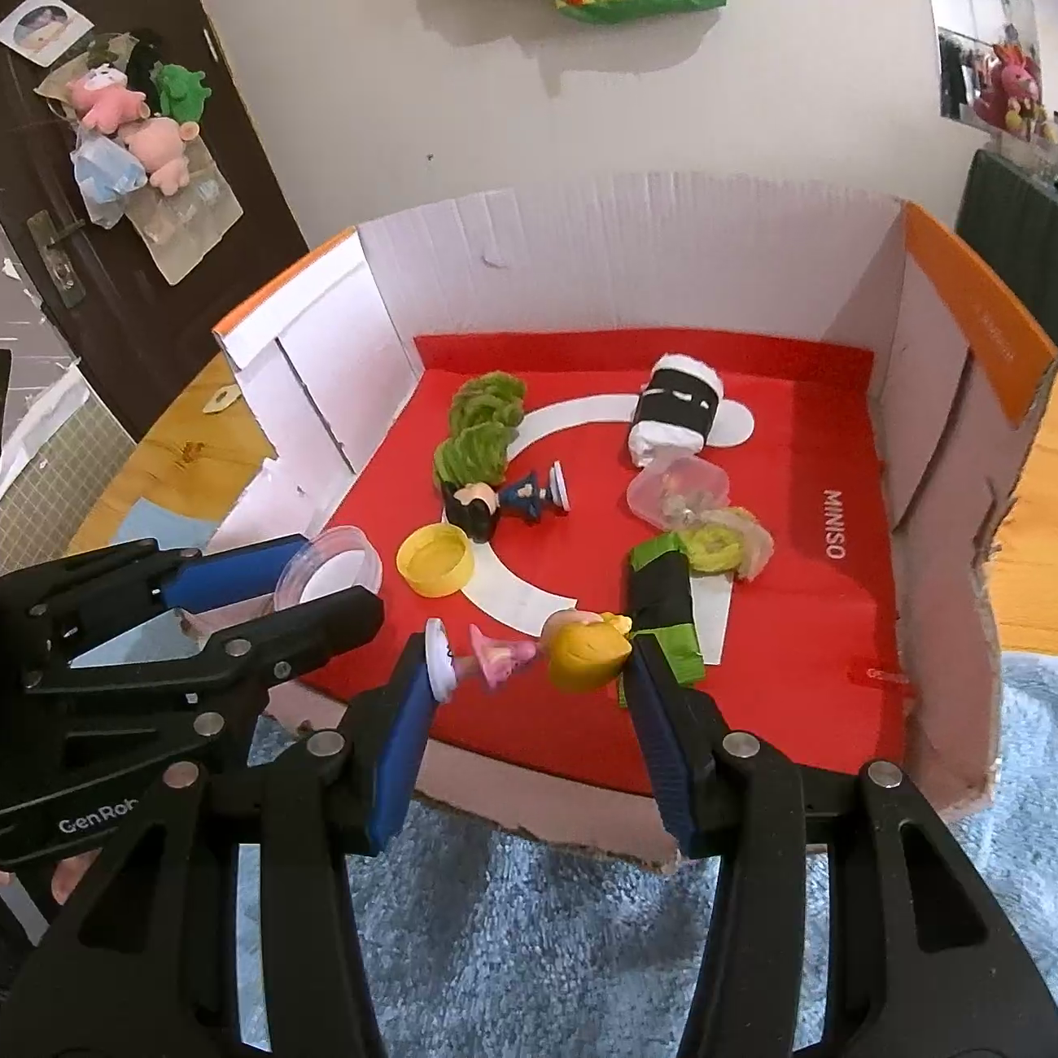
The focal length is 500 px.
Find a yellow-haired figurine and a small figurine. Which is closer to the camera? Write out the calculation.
Yellow-haired figurine: at (584, 648), depth ~ 10.6 cm
Small figurine: at (522, 494), depth ~ 19.9 cm
Compare the depths: 10.6 < 19.9
Closer: yellow-haired figurine
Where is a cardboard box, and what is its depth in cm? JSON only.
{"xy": [888, 361], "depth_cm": 18.6}
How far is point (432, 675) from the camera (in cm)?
10.3
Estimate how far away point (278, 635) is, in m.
0.116
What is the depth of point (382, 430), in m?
0.281
